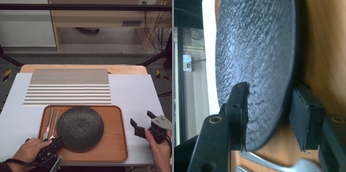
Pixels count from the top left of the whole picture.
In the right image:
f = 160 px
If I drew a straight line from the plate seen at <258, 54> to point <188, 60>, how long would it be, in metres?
approx 1.557m
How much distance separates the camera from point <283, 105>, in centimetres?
Close to 9.6cm.
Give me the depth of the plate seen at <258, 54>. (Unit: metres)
About 0.152m from the camera.
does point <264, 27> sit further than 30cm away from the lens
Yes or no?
no
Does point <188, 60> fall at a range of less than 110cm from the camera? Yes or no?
no
